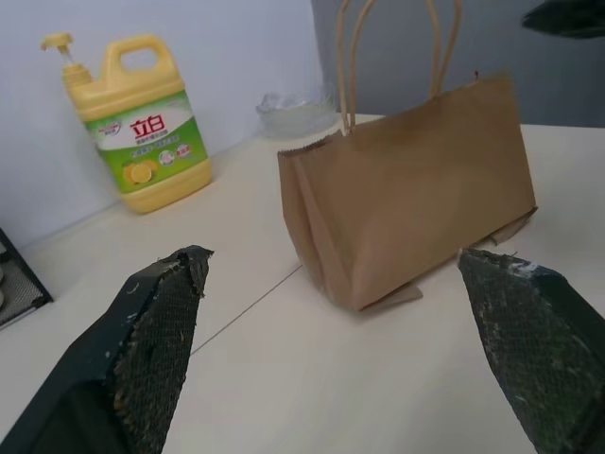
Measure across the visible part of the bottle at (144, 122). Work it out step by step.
Real span ~ 21.9 cm
Opposite edges: (107, 51), (183, 196)
Apparent span = sqrt((183 - 107)**2 + (196 - 51)**2) = 164 px
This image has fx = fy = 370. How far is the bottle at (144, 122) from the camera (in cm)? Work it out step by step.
Depth = focal length * real span / apparent span = 370 * 21.9 / 164 = 49.4 cm
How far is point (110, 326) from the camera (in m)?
0.064
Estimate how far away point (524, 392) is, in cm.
7.4
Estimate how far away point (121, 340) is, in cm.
6.0
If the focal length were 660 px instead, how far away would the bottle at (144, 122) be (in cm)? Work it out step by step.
Depth = focal length * real span / apparent span = 660 * 21.9 / 164 = 88.1 cm
